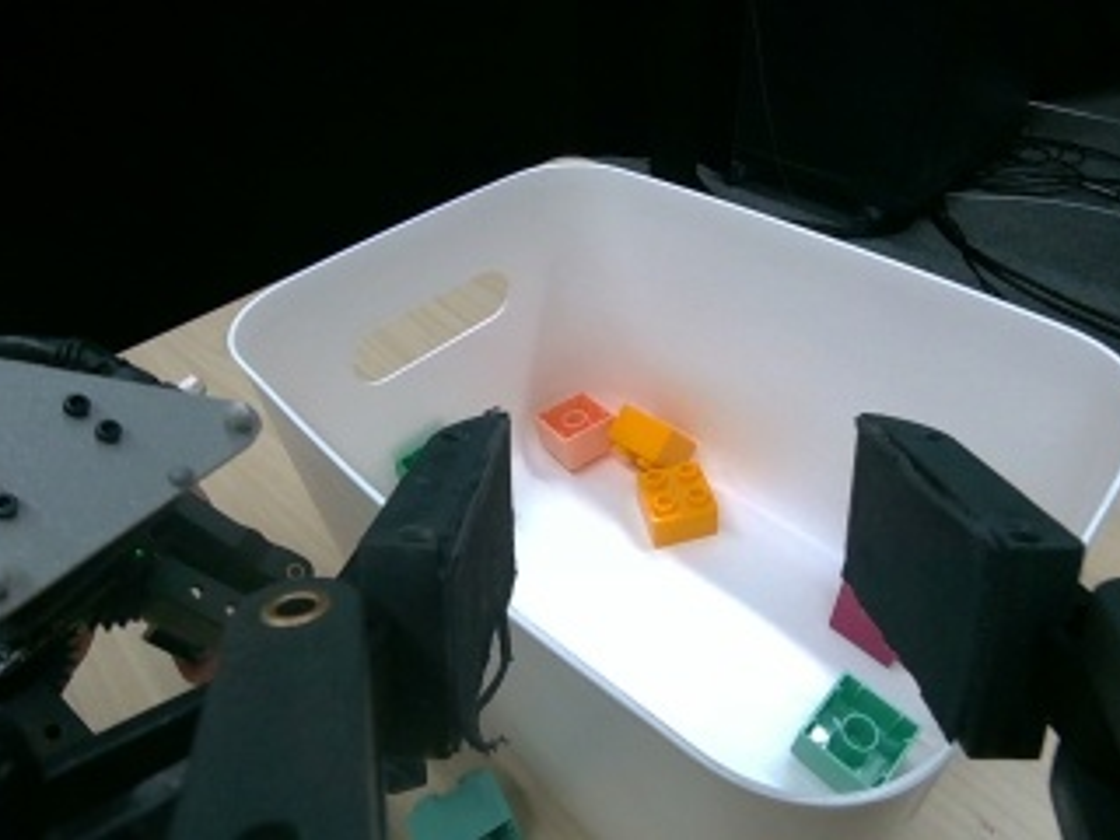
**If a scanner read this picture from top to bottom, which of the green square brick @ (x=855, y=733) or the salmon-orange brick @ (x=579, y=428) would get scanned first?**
the salmon-orange brick

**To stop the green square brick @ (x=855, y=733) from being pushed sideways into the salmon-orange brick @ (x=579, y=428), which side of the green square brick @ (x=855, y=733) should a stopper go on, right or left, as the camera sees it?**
left

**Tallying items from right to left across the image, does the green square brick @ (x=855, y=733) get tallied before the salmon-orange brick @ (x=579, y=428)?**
yes

